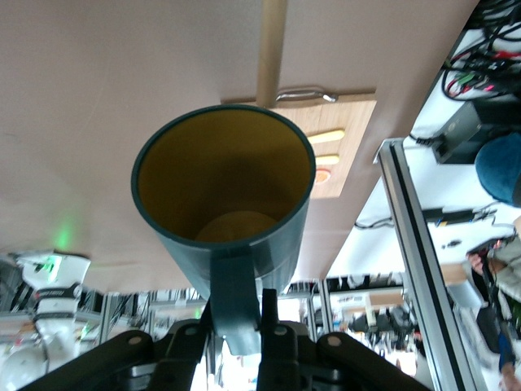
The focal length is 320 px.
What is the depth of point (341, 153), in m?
0.609
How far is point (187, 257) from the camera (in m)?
0.124
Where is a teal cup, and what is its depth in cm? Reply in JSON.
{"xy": [223, 177], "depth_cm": 17.9}
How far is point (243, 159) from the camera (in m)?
0.168
